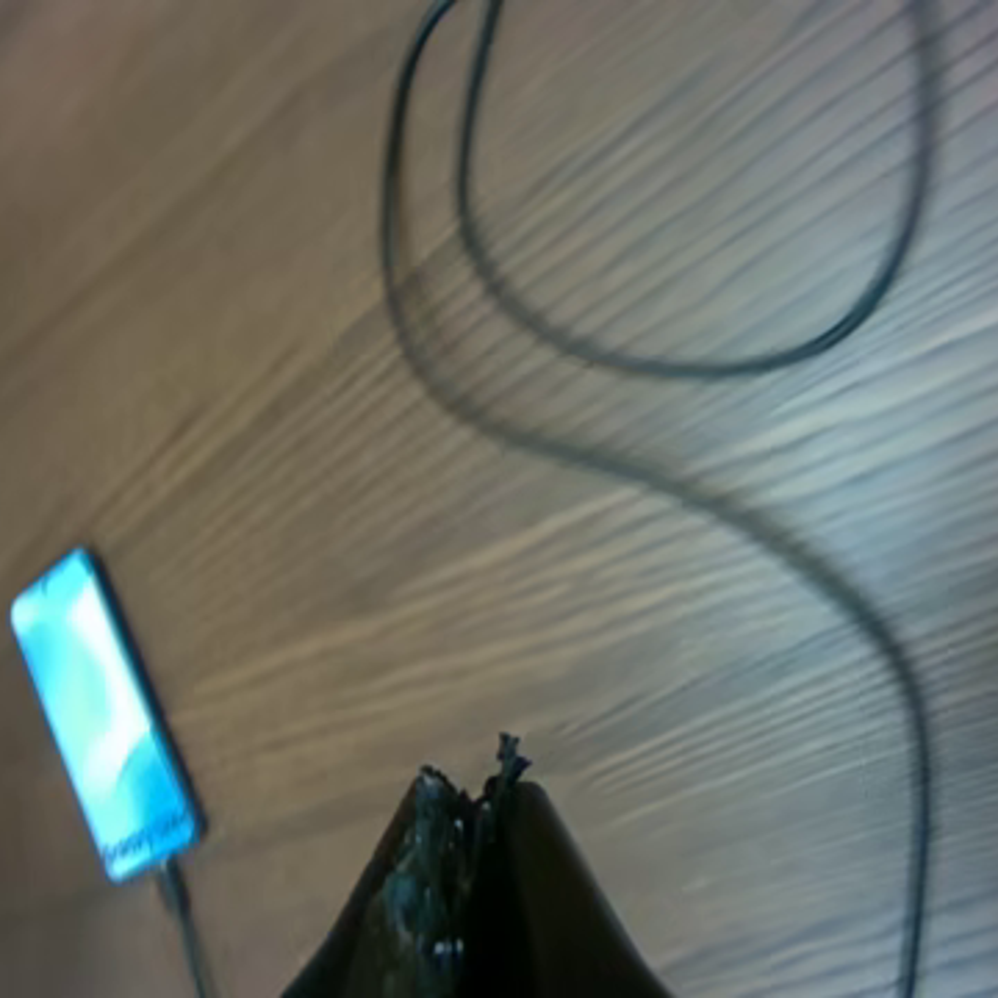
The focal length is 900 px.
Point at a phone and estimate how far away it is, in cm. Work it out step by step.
Location: (137, 802)
Opposite edges: (44, 575), (161, 860)
Span in the image = sqrt((161 - 44)^2 + (860 - 575)^2) = 308 px
True span: about 15.7 cm
Depth = focal length * true span / span in the image = 900 * 15.7 / 308 = 45.9 cm
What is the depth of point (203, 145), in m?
0.42
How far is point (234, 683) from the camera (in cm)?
42.2
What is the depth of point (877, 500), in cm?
28.9
